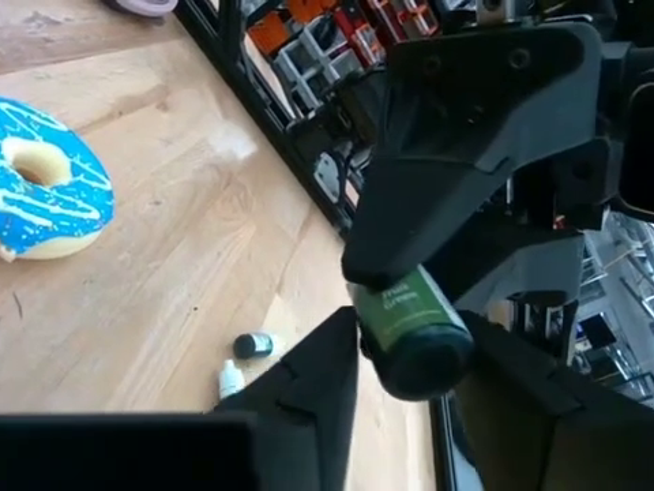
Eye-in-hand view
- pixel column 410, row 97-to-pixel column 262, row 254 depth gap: 29.4 centimeters
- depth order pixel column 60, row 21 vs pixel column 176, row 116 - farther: pixel column 176, row 116
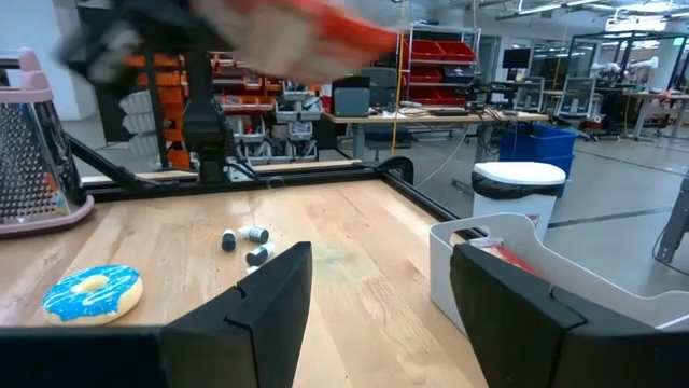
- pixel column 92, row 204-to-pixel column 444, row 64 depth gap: 333.6 centimeters
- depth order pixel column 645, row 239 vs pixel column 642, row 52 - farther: pixel column 642, row 52
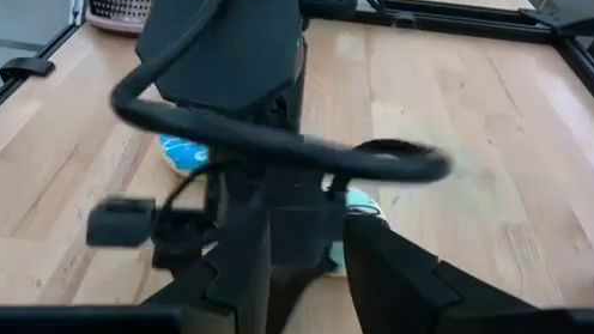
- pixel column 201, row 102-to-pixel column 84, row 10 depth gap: 39.1 centimeters
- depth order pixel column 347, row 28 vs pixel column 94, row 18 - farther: pixel column 347, row 28
